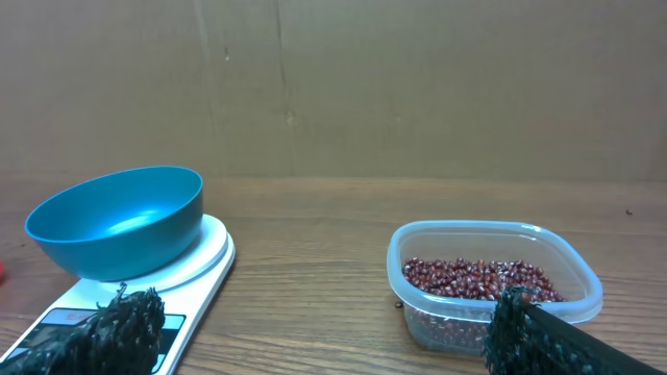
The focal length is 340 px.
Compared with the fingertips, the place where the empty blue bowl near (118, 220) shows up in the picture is higher.
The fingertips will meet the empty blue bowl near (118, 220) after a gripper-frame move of 26.8 centimetres to the left, 14.3 centimetres down and 29.2 centimetres forward.
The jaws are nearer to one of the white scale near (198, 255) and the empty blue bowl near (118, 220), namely the white scale.
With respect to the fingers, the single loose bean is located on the right.
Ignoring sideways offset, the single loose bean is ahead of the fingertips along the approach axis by 17.1 centimetres.
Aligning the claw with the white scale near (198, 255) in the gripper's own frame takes 14.6 centimetres to the left and 15.2 centimetres down.
